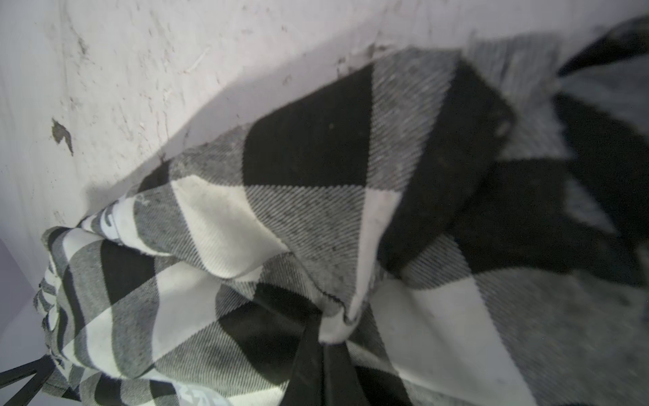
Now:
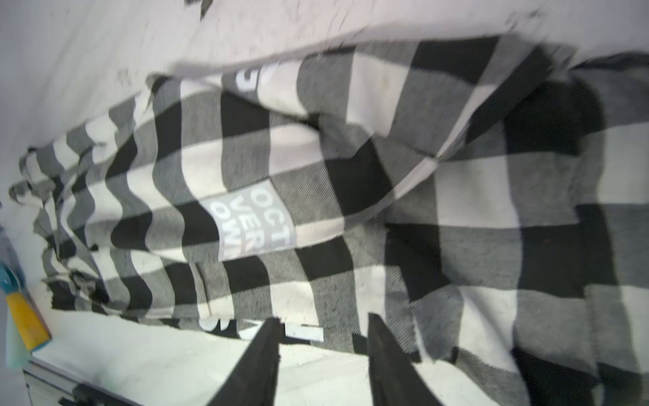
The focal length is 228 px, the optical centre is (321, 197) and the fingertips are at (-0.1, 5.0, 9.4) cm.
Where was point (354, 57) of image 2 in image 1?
[173, 187]
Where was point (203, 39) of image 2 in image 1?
[82, 174]
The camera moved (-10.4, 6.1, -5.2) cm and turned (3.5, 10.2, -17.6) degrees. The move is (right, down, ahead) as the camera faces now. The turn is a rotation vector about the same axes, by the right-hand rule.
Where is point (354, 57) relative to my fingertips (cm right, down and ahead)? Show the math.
Match in image 1: (173, 187)
Lens distortion: small
With the camera's turn undone = (173, 187) rotated by (-3.5, -10.2, 17.6) degrees = (119, 143)
Parallax in x = 119 − 354 = -235 px
Pixels from centre = 119 − 321 = -202 px
Depth = (focal length × move right − pixels from centre × move ahead) / parallax = (228 × (-10.4) − (-202) × (-5.2)) / (-235) = (-2371.2 − 1050.4) / (-235) = -3421.6 / (-235) = 14.6 cm
Right of the camera ≈ 2.1 cm
Down from the camera ≈ -8.4 cm
Offset = (right, down, depth) − fingertips = (2.1, -8.4, 14.6) − (-0.1, 5.0, 9.4) = (2.2, -13.4, 5.2) cm
Would the fingertips close on that exact spot? no
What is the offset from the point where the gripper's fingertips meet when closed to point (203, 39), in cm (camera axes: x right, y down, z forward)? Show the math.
Match in image 1: (82, 174)
Lens distortion: small
With the camera's turn undone = (82, 174) rotated by (-3.5, -10.2, 17.6) degrees = (4, 90)
Parallax in x = 4 − 203 = -199 px
Pixels from centre = 4 − 321 = -317 px
Depth = (focal length × move right − pixels from centre × move ahead) / parallax = (228 × (-10.4) − (-317) × (-5.2)) / (-199) = (-2371.2 − 1648.4) / (-199) = -4019.6 / (-199) = 20.2 cm
Right of the camera ≈ -10.5 cm
Down from the camera ≈ -13.1 cm
Offset = (right, down, depth) − fingertips = (-10.5, -13.1, 20.2) − (-0.1, 5.0, 9.4) = (-10.4, -18.1, 10.8) cm
Would the fingertips close on that exact spot? no
